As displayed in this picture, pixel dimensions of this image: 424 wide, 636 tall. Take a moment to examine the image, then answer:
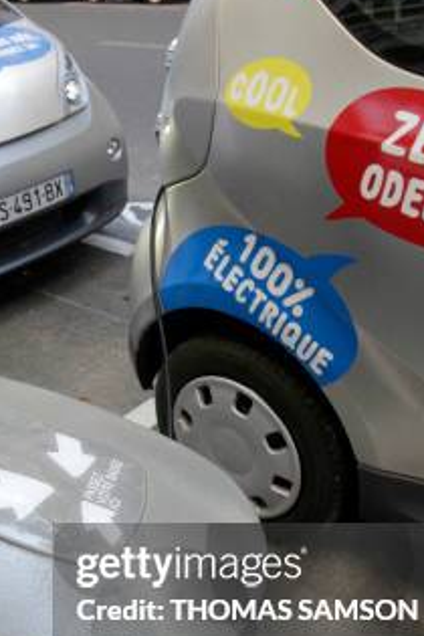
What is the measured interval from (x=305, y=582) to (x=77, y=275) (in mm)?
2392

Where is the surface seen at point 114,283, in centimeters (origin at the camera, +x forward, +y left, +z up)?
(433, 45, 16)

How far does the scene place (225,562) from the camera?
80 cm

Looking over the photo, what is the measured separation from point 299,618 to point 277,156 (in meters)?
1.10

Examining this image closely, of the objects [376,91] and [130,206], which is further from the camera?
[130,206]

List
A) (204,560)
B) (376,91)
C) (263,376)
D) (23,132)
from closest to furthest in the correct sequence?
(204,560) < (376,91) < (263,376) < (23,132)

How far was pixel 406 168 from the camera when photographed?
6.05ft

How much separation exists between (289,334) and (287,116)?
48 cm

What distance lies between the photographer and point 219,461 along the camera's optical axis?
247 cm

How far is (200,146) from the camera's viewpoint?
2.23 metres

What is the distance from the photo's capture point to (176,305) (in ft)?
7.87

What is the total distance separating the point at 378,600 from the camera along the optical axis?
2.42 meters

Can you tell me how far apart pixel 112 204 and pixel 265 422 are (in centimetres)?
222

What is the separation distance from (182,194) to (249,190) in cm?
24

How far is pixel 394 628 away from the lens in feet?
7.53

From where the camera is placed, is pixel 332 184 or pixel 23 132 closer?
pixel 332 184

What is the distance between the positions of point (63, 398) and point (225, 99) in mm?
1309

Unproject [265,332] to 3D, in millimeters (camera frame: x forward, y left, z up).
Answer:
(2215, -124, -34)

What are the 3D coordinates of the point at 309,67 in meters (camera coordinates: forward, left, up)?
(2.01, -0.20, 0.52)

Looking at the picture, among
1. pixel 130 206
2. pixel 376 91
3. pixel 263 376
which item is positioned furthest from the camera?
pixel 130 206

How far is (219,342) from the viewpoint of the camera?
236 cm

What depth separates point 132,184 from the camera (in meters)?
5.58
